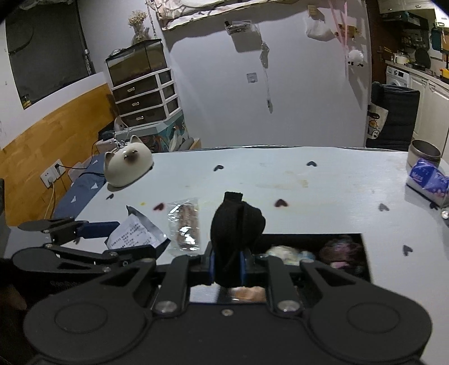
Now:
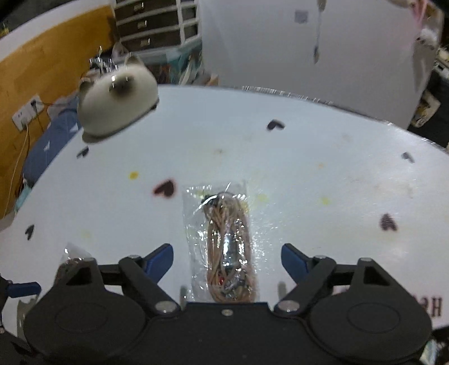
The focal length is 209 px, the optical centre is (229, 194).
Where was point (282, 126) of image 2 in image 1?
[222, 167]
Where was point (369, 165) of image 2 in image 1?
[274, 176]
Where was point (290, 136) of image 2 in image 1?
[226, 172]
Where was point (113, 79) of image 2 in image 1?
[125, 152]
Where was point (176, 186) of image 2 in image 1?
[164, 204]
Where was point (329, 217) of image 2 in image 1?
hidden
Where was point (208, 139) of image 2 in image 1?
[181, 181]
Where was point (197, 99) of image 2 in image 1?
[176, 160]
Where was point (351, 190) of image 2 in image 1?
[257, 191]
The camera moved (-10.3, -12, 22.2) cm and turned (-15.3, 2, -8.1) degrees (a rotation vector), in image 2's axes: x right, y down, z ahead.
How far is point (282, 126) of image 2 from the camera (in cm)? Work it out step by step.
In image 1: (222, 167)
Lens distortion: too large to triangulate
Estimated depth ≈ 32.1 cm
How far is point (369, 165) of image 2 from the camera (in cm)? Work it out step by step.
In image 1: (274, 176)
Lens distortion: too large to triangulate
Estimated depth ≈ 26.4 cm
